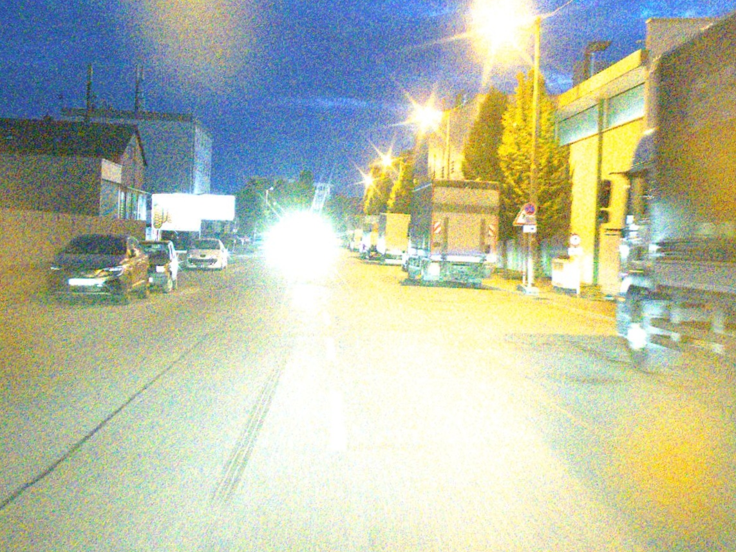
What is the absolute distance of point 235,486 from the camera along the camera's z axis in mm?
6752

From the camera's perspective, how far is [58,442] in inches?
318

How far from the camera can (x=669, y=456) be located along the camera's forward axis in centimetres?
779

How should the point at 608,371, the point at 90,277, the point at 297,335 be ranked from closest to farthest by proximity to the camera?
1. the point at 608,371
2. the point at 297,335
3. the point at 90,277

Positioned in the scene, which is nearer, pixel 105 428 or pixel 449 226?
pixel 105 428

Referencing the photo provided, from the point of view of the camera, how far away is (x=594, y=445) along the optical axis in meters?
8.15

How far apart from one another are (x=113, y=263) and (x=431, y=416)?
1554 cm

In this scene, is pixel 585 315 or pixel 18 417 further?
pixel 585 315

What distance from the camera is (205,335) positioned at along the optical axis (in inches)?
671

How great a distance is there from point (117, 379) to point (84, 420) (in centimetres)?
255

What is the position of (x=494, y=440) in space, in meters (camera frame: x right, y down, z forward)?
(1.01, 1.24, 8.26)

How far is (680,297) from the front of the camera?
43.5 feet

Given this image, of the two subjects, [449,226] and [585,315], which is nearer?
[585,315]

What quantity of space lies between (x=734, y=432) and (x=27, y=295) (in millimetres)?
19112

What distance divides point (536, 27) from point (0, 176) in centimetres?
3932

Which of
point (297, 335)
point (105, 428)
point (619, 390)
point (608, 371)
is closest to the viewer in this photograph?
point (105, 428)

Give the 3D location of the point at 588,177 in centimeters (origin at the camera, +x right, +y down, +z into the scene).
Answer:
(901, -383, 4217)

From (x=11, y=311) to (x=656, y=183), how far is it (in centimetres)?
1361

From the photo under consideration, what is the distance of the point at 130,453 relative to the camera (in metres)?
7.81

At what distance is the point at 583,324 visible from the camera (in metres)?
20.4

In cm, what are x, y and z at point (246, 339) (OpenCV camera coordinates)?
(-189, 94, 1641)

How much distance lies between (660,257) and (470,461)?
20.5 ft

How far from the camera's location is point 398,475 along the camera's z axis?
23.1ft
